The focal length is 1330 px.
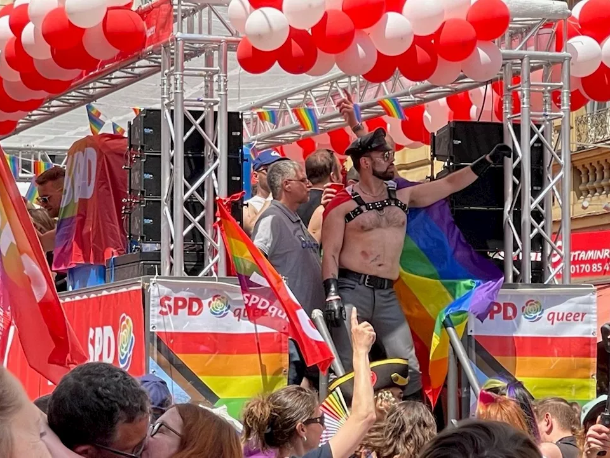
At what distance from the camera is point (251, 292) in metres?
8.45

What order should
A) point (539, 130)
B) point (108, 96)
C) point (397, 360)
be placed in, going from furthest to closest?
point (108, 96) > point (539, 130) > point (397, 360)

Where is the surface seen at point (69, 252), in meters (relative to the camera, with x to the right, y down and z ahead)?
(-1.85, 0.18, 10.49)

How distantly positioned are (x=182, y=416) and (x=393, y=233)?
5833mm

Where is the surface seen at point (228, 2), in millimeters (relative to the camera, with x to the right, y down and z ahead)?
(-514, -1517, 8966)

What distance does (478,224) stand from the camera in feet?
32.4

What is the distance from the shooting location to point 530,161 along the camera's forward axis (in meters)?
9.81

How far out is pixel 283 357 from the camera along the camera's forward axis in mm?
8713

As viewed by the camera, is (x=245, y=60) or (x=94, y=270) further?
(x=94, y=270)

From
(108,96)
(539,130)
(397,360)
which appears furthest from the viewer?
(108,96)

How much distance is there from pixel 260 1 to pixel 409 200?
1792 mm

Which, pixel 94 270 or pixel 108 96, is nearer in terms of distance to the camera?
pixel 94 270

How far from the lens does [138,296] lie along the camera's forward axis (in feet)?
28.4

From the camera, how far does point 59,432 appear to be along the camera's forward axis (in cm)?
299

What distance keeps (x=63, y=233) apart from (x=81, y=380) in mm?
7730

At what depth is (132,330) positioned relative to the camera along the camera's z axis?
876 centimetres

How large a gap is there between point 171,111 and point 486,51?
7.43ft

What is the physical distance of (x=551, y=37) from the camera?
9.82 metres

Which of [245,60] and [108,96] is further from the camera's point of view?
[108,96]

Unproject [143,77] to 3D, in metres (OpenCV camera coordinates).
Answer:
(-1.27, -1.20, 10.55)

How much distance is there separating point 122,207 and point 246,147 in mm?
3733

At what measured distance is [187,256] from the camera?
355 inches

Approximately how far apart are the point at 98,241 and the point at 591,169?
9.54m
